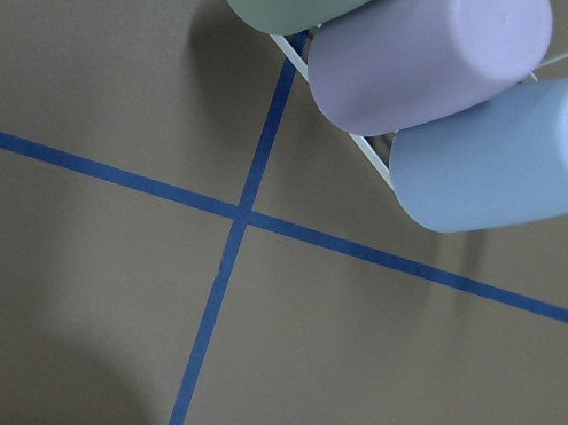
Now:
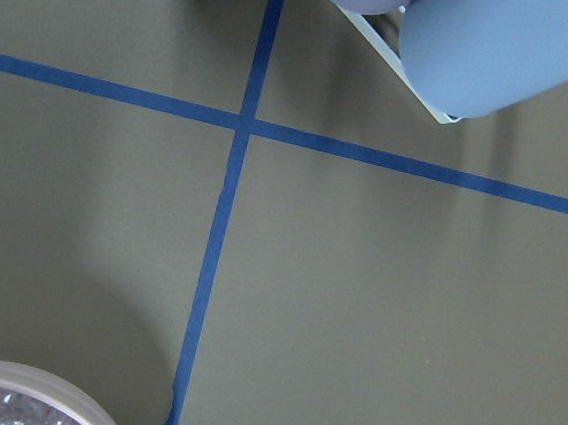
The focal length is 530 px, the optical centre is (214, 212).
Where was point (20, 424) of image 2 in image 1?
out of view
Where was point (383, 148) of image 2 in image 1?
[367, 243]
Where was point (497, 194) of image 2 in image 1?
[466, 289]
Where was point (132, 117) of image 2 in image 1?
[138, 202]
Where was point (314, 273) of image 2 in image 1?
[298, 355]
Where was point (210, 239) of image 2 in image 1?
[203, 320]
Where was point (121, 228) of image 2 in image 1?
[119, 306]
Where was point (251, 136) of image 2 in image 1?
[248, 226]
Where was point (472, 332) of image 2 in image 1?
[438, 416]
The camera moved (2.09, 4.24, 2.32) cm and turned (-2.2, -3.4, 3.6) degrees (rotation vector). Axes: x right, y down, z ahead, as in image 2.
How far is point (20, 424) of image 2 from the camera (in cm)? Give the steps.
In image 1: out of view, so can't triangulate
Depth by eye ≈ 31.0 cm
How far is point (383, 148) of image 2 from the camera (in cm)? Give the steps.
In image 1: (367, 243)
Lens distortion: small
Corrected for the turn = (367, 243) rotated by (2.2, 3.4, -3.6) degrees = (403, 212)
Disparity in y = 212 - 148 = 64 px
Pixels from centre = 212 - 212 = 0 px
Depth = (focal length * move down - pixels from centre * move ahead) / disparity = (530 * 4.24 - 0 * 2.32) / 64 = (2247.2 - 0) / 64 = 2247.2 / 64 = 35.1 cm
